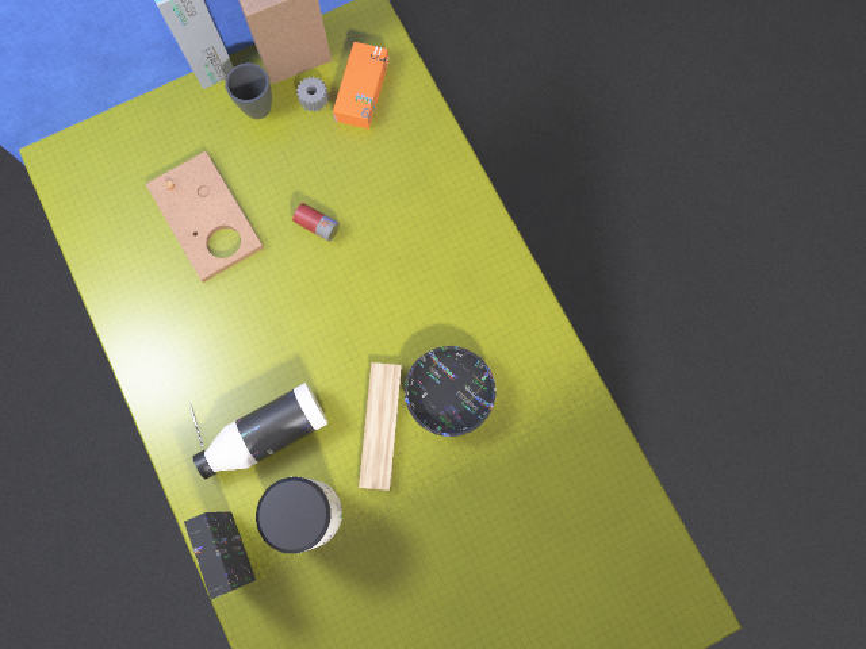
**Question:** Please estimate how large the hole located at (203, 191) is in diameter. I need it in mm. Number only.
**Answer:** 16

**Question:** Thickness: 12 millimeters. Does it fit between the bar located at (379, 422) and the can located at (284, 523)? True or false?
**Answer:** True.

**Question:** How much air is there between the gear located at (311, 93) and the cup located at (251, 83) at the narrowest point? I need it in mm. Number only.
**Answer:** 30

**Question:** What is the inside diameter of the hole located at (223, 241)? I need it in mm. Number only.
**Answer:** 41

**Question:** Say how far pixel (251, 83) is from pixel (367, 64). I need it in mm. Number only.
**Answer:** 145

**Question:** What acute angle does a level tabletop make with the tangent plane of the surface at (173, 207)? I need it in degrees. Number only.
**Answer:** 0

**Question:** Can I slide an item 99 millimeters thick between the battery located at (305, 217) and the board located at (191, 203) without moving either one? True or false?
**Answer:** False.

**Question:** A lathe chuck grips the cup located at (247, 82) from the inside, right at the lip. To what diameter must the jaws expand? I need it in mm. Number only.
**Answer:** 45

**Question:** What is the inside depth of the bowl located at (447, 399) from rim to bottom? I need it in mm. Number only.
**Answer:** 23

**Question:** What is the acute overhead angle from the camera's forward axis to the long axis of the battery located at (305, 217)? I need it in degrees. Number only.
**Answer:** 61

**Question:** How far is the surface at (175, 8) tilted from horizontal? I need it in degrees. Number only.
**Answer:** 90

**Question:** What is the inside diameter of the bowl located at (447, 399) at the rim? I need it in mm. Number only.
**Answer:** 95

